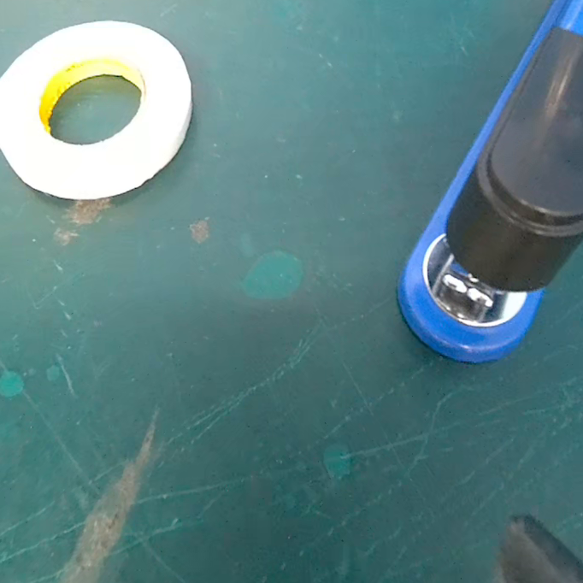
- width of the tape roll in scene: 7 centimeters
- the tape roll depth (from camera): 22 centimeters
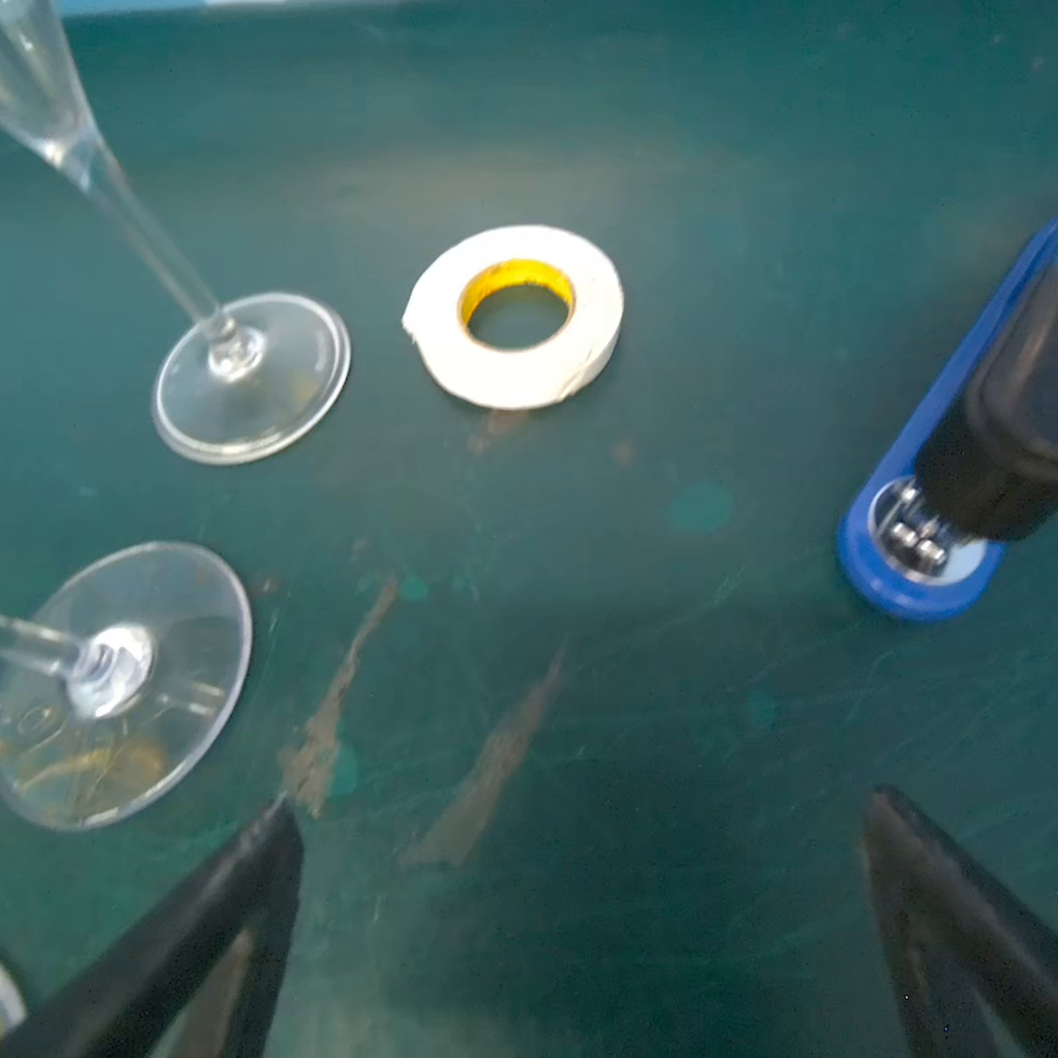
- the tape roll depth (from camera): 21 centimeters
